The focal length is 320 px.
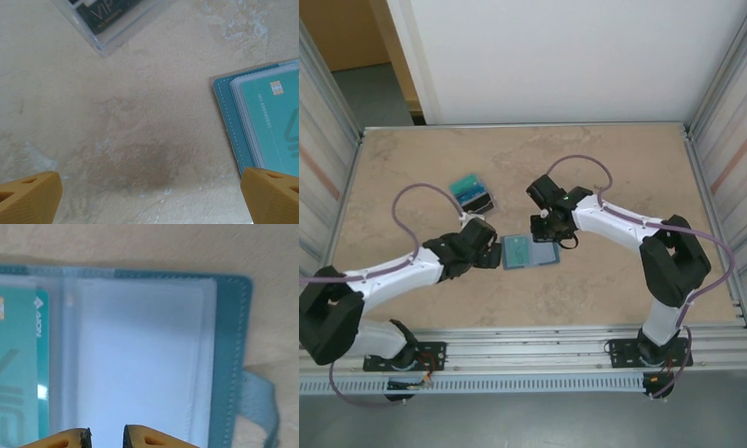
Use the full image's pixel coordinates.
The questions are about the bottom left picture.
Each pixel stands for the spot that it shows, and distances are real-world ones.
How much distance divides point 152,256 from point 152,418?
75 millimetres

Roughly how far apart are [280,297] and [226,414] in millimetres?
58

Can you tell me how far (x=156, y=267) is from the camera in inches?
5.65

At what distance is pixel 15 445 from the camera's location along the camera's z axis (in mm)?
163

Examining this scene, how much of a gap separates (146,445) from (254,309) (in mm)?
88

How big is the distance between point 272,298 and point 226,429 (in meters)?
0.064

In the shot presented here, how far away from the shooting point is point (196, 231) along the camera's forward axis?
0.139 meters

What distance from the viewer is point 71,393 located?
0.500ft

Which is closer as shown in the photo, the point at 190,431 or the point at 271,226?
the point at 271,226

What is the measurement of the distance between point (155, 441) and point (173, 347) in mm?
65

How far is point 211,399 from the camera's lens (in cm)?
15.3

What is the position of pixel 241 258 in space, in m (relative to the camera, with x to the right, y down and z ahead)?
(0.038, -0.033, 0.140)

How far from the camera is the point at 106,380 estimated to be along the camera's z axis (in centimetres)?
14.9

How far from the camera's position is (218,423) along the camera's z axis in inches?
6.15

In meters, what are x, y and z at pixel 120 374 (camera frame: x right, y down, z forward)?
(-0.014, 0.018, 0.148)

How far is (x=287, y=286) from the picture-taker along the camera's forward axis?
0.141 meters

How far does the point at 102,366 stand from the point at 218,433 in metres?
0.063

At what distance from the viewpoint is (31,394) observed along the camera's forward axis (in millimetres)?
155

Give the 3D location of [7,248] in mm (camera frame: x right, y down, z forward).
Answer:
(-70, -43, 147)
